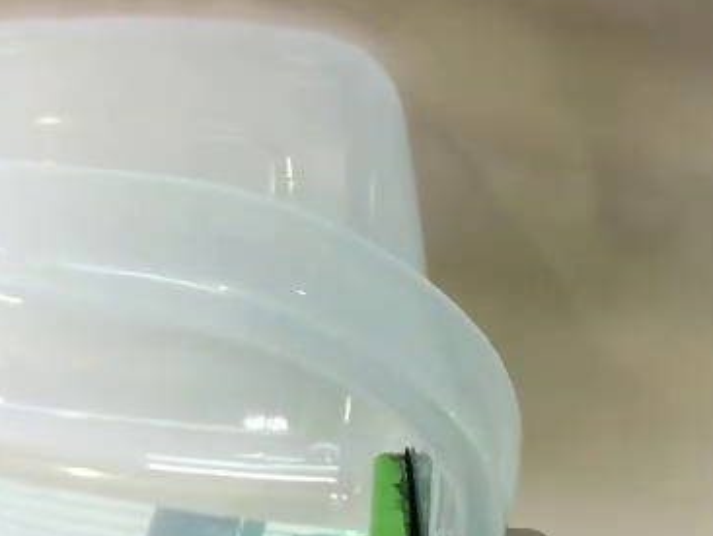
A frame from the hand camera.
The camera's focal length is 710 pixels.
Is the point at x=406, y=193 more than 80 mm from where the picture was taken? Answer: yes
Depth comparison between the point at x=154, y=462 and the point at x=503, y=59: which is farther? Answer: the point at x=154, y=462
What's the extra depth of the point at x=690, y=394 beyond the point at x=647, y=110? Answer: roughly 54 mm
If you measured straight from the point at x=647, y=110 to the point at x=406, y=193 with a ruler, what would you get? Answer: roughly 57 mm
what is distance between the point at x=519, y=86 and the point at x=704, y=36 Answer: roughly 41 mm
